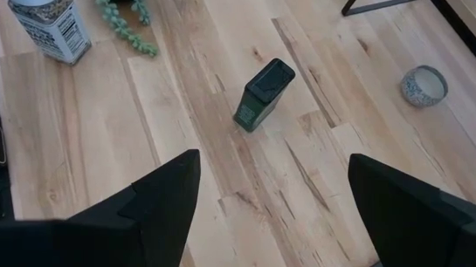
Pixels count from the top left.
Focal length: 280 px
the small round grey tin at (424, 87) distance (gripper tips) - 39.1 centimeters.
